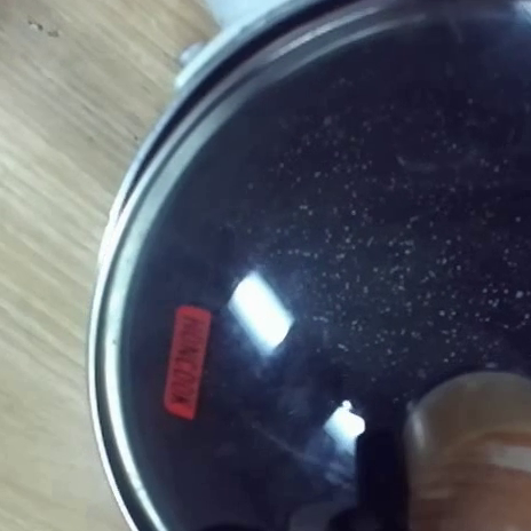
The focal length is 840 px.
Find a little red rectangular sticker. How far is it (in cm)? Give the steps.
Location: (193, 321)
Edges: (178, 415), (195, 307)
Apparent span = sqrt((195 - 178)^2 + (415 - 307)^2) = 109 px
Actual span: about 2.5 cm
Distance = focal length * actual span / apparent span = 840 * 2.5 / 109 = 19.3 cm
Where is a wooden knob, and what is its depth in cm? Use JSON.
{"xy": [508, 477], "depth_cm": 14.0}
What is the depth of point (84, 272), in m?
0.269
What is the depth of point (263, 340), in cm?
18.5
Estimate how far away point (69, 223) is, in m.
0.262
